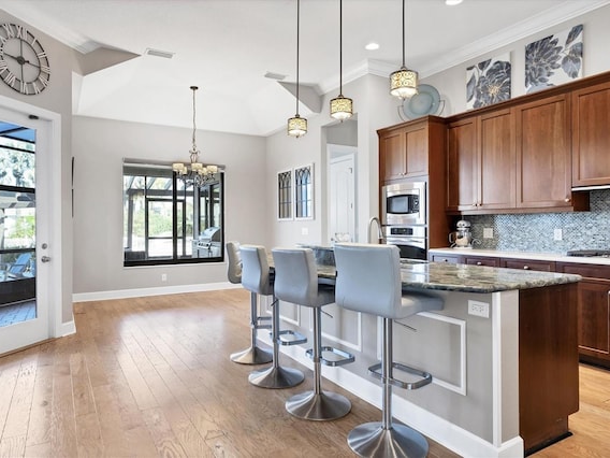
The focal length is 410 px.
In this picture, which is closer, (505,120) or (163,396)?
(163,396)

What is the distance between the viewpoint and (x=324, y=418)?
2.50 m

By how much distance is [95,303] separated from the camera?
6.20 meters

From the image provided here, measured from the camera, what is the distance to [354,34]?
4.48m

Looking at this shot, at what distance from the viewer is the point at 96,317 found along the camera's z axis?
17.3 feet

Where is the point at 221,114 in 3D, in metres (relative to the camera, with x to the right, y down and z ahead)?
(-1.48, -2.03, 7.14)

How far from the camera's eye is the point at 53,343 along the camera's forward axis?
4098 mm

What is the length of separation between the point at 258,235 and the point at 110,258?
107 inches

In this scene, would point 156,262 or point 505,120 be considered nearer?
point 505,120

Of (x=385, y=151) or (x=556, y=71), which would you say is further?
(x=385, y=151)

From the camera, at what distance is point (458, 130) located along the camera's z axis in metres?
4.79

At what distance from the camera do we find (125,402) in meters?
2.73

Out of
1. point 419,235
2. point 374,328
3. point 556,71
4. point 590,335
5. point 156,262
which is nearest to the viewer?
point 374,328

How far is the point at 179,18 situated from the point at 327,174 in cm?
307

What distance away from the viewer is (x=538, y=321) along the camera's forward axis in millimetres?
2152

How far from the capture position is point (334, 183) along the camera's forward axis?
293 inches

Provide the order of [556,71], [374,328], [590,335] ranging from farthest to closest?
1. [556,71]
2. [590,335]
3. [374,328]

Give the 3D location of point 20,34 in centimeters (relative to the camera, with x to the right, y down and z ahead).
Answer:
(-273, -186, 381)

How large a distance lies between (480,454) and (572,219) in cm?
289

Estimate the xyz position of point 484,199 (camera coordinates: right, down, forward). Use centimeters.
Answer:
(196, -32, 450)

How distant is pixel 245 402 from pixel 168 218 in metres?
5.10

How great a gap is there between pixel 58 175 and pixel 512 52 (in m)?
5.06

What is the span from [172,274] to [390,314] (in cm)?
586
